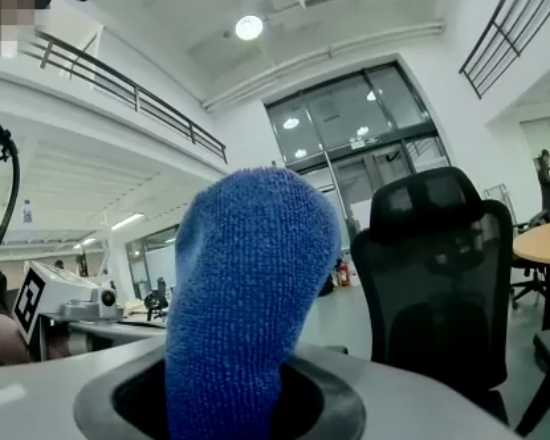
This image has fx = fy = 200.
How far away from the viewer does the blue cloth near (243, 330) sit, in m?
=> 0.05
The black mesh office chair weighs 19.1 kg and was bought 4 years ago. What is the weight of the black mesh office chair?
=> It weighs 19.1 kg.
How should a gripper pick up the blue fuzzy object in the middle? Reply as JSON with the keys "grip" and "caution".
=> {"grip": "close the jaws gently around the soft fabric near its upper part and lift straight up", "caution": "the fabric may fold or snag on the dark rim around its base"}
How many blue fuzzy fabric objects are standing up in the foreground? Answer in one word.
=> One
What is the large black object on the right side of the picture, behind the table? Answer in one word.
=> Chair
